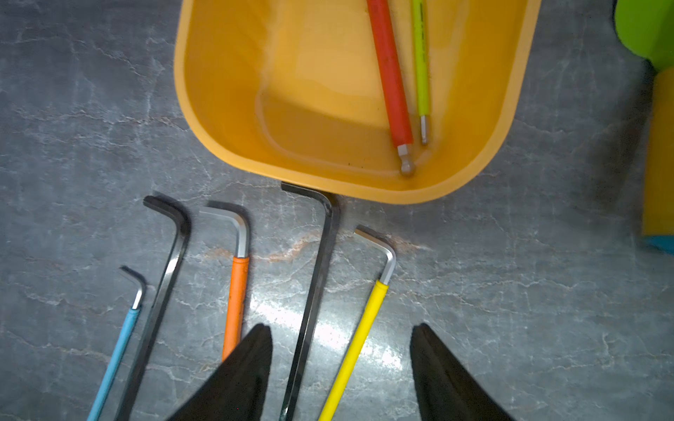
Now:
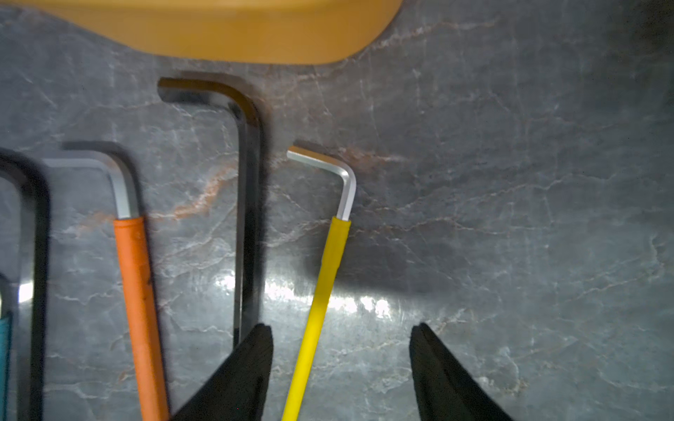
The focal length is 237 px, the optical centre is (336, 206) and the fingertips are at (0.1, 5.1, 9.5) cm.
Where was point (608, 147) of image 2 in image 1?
[571, 265]
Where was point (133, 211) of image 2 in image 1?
[246, 252]
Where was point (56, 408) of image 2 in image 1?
[151, 383]
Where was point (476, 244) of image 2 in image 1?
[474, 317]
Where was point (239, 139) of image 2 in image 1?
[325, 220]
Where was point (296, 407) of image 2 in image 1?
[330, 416]
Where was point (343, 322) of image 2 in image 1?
[372, 357]
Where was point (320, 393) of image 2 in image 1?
[347, 410]
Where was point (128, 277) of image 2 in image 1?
[234, 297]
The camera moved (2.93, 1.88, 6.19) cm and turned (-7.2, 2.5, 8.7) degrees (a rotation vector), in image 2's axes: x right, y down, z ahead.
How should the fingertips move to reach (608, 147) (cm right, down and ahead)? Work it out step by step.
In image 1: (571, 265)
Lens distortion: small
Without the rotation = (571, 265) rotated by (7.2, -2.5, -8.7) degrees = (552, 199)
Disparity in x = 552 - 608 = -56 px
Pixels from centre = 552 - 336 = 216 px
Depth = (focal length × move right - pixels from centre × move ahead) / disparity = (237 × 2.93 - 216 × 6.19) / (-56) = (694.41 - 1337.04) / (-56) = -642.63 / (-56) = 11.5 cm
Right of the camera ≈ 13.3 cm
Down from the camera ≈ -2.7 cm
From the fingertips = (right, down, depth) - fingertips = (13.3, -2.7, 11.5) - (0.1, 5.1, 9.5) = (13.2, -7.8, 2.0) cm
Between the fingers? no
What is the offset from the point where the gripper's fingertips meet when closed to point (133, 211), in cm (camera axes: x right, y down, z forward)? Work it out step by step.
In image 1: (246, 252)
Lens distortion: small
Without the rotation = (246, 252) rotated by (7.2, -2.5, -8.7) degrees = (242, 236)
Disparity in x = 242 - 133 = 109 px
Pixels from centre = 242 - 336 = -94 px
Depth = (focal length × move right - pixels from centre × move ahead) / disparity = (237 × 2.93 - (-94) × 6.19) / 109 = (694.41 - (-581.86)) / 109 = 1276.27 / 109 = 11.7 cm
Right of the camera = (x - centre x) × depth / focal length = (133 - 336) × 11.7 / 237 = -10.0 cm
Down from the camera = (y - centre y) × depth / focal length = (211 - 206) × 11.7 / 237 = 0.2 cm
From the fingertips = (right, down, depth) - fingertips = (-10.0, 0.2, 11.7) - (0.1, 5.1, 9.5) = (-10.1, -4.9, 2.2) cm
Between the fingers? no
